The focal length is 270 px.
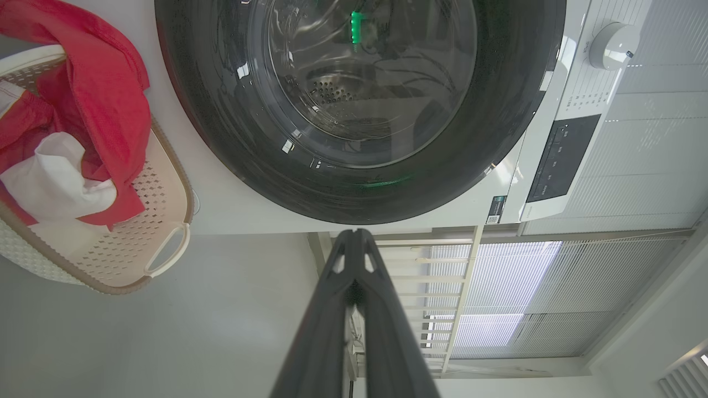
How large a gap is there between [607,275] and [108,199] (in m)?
2.642

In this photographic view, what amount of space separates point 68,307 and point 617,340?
10.304ft

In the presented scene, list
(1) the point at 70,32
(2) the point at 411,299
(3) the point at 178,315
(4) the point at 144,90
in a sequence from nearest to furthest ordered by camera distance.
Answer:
(1) the point at 70,32
(4) the point at 144,90
(3) the point at 178,315
(2) the point at 411,299

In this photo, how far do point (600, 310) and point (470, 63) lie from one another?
2.646 meters

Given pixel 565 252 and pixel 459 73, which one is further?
pixel 565 252

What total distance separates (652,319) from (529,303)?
799 mm

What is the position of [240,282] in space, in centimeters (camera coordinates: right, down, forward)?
(-39.4, 23.5, 91.2)

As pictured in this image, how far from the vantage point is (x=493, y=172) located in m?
0.455

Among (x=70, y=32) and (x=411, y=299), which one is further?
(x=411, y=299)

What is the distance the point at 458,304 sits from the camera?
2.048m

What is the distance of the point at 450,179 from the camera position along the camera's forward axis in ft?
1.350

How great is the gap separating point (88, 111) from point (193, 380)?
66.2 centimetres

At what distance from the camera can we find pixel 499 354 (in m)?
2.518

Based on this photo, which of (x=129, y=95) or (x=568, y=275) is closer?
(x=129, y=95)

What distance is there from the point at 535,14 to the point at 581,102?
18.3cm

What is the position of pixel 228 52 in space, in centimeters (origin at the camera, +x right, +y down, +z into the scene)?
(-16.9, -21.3, 34.5)

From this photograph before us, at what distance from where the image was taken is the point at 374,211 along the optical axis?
451 millimetres

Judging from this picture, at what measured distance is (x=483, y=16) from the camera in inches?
12.26

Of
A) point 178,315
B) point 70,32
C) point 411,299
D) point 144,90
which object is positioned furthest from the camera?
point 411,299

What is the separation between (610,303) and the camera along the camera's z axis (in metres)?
2.001

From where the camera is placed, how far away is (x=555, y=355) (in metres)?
2.443

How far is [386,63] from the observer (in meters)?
0.390

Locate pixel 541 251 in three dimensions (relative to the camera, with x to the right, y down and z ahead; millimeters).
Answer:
(1257, 255, 1793)
